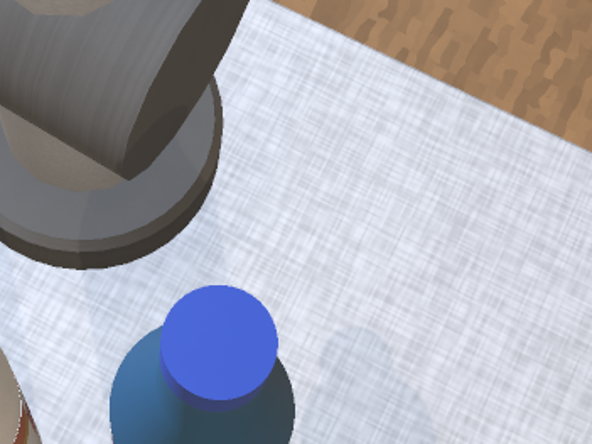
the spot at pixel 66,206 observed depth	21 inches
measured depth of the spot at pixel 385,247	23 inches
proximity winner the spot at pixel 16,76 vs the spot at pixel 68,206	The spot at pixel 16,76
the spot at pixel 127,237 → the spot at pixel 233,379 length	9 inches
